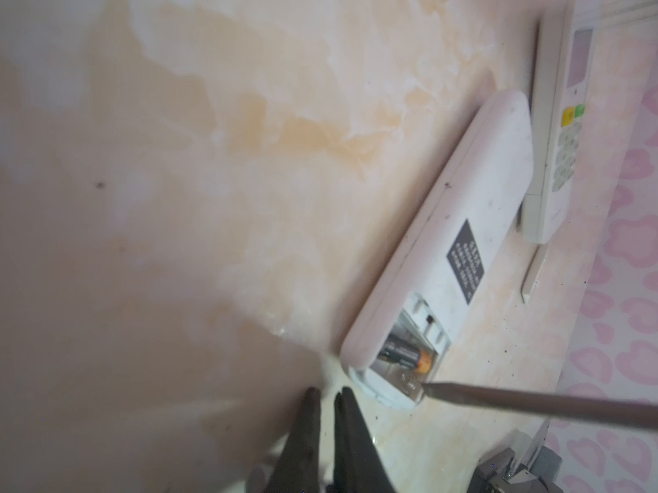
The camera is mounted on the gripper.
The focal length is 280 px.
depth check: pixel column 495, row 278 vs pixel column 371, row 27, which is farther
Reply in plain English. -> Pixel column 495, row 278 is further away.
Do you think pixel column 478, row 341 or pixel column 385, row 444 is closer to the camera? Reply in plain English. -> Pixel column 385, row 444, by the look of it.
how far away is pixel column 452, row 26 from the camera in this shot
Reply in plain English. -> Around 0.104 m.
In this image, which is closer: pixel column 576, row 458 or pixel column 437, row 65? Reply in plain English. -> Pixel column 437, row 65 is nearer.
